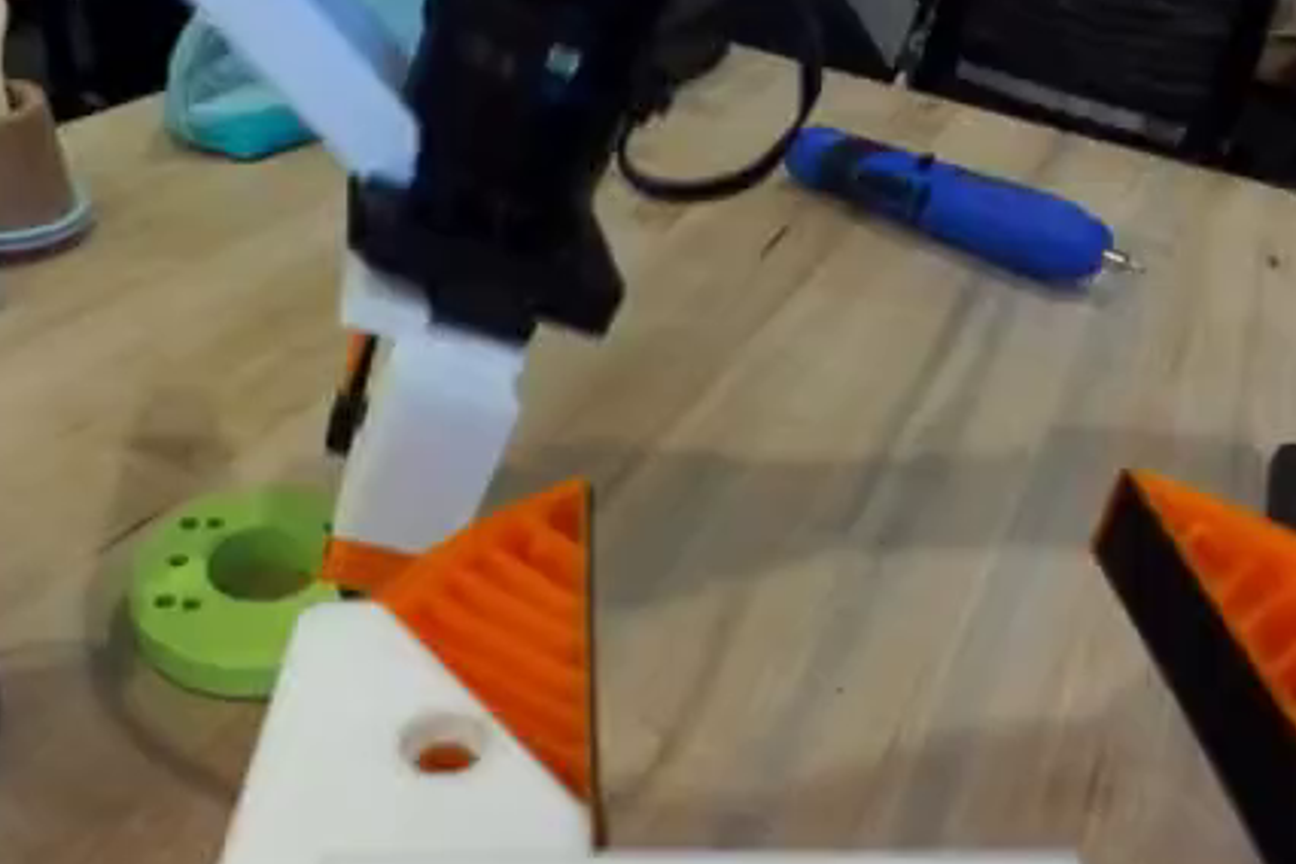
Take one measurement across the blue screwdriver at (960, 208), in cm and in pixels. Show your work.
True size: about 4.1 cm
Endpoints: (947, 242), (974, 175)
Size in pixels = sqrt((974 - 947)^2 + (242 - 175)^2) = 72 px
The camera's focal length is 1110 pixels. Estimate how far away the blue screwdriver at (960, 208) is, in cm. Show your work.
Distance = focal length * true size / size in pixels = 1110 * 4.1 / 72 = 63.2 cm
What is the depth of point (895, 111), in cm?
86.2
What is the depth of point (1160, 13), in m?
1.472
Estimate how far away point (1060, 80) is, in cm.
157.0
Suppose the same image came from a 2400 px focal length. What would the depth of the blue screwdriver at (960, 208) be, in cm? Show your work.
Distance = focal length * true size / size in pixels = 2400 * 4.1 / 72 = 136.7 cm
